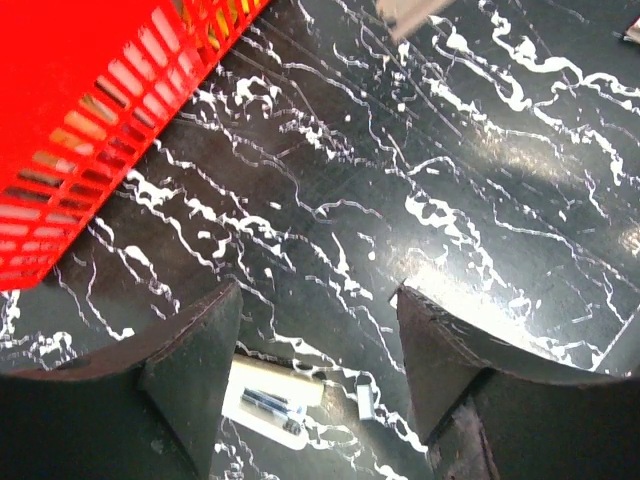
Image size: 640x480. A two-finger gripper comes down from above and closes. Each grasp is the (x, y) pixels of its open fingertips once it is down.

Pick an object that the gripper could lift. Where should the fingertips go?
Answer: [[261, 438], [288, 354]]

